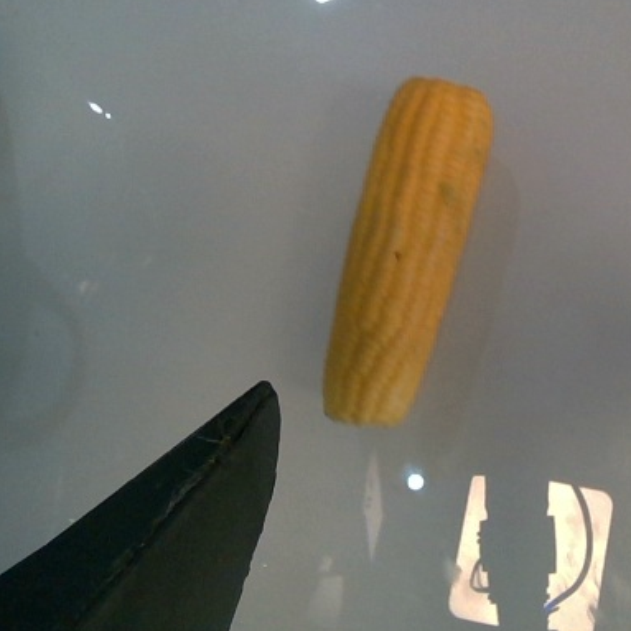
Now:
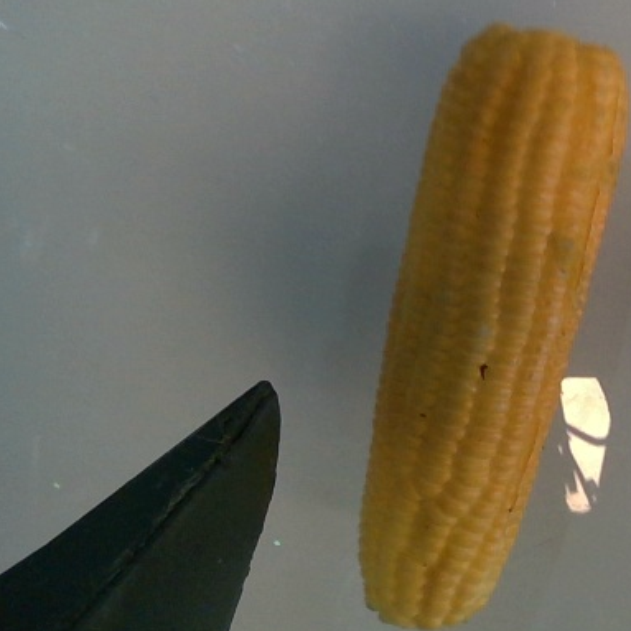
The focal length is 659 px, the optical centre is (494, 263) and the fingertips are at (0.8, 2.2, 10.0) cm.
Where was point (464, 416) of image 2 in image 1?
[386, 283]
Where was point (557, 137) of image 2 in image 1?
[443, 131]
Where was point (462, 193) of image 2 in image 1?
[389, 160]
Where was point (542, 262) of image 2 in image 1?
[434, 198]
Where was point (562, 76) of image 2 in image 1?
[446, 99]
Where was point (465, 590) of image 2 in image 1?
[385, 396]
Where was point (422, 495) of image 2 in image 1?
[360, 330]
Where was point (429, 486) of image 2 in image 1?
[364, 324]
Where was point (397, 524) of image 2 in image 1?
[345, 350]
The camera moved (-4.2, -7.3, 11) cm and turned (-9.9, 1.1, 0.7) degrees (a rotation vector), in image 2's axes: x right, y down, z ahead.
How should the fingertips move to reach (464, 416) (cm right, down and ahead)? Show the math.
Match in image 1: (386, 283)
Lens distortion: small
With the camera's turn undone = (386, 283) rotated by (9.9, -1.1, -0.7) degrees = (371, 170)
Parallax in y = 170 - 416 = -246 px
Pixels from centre = 170 - 263 = -93 px
Depth = (focal length * move down - pixels from centre * move ahead) / parallax = (659 * (-7.3) - (-93) * 11) / (-246) = (-4810.7 - (-1023)) / (-246) = -3787.7 / (-246) = 15.4 cm
Right of the camera = (x - centre x) * depth / focal length = (464 - 494) * 15.4 / 659 = -0.7 cm
Down from the camera = (y - centre y) * depth / focal length = (416 - 263) * 15.4 / 659 = 3.6 cm
From the fingertips = (right, down, depth) - fingertips = (-0.7, 3.6, 15.4) - (0.8, 2.2, 10.0) = (-1.5, 1.4, 5.4) cm
Between the fingers? no
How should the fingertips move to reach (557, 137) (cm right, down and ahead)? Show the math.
Match in image 1: (443, 131)
Lens distortion: small
With the camera's turn undone = (443, 131) rotated by (9.9, -1.1, -0.7) degrees = (425, 7)
Parallax in x = 425 - 557 = -132 px
Pixels from centre = 425 - 494 = -69 px
Depth = (focal length * move right - pixels from centre * move ahead) / parallax = (659 * (-4.2) - (-69) * 11) / (-132) = (-2767.8 - (-759)) / (-132) = -2008.8 / (-132) = 15.2 cm
Right of the camera = (x - centre x) * depth / focal length = (557 - 494) * 15.2 / 659 = 1.5 cm
Down from the camera = (y - centre y) * depth / focal length = (137 - 263) * 15.2 / 659 = -2.9 cm
From the fingertips = (right, down, depth) - fingertips = (1.5, -2.9, 15.2) - (0.8, 2.2, 10.0) = (0.7, -5.1, 5.2) cm
Between the fingers? no
